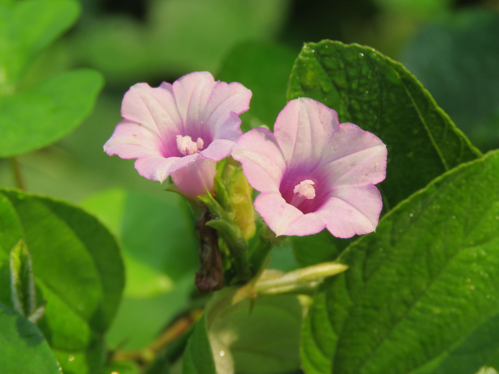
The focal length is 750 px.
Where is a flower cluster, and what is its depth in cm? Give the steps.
Pixel: (271, 161)
Edge pixels: (121, 111), (379, 193)
Apparent size = √((379 - 121)² + (193 - 111)²) = 271 px
Real size ≈ 3.1 cm
Distance from the camera = focal length × real size / apparent size = 750 × 3.1 / 271 = 8.6 cm
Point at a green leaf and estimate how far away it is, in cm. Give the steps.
Pixel: (383, 112)
Edge pixels: (305, 45), (447, 169)
Apparent size = √((447 - 305)² + (169 - 45)²) = 189 px
Real size ≈ 2.3 cm
Distance from the camera = focal length × real size / apparent size = 750 × 2.3 / 189 = 9.1 cm
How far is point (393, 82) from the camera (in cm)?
9.2
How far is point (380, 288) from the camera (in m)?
0.092
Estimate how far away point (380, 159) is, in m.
0.083
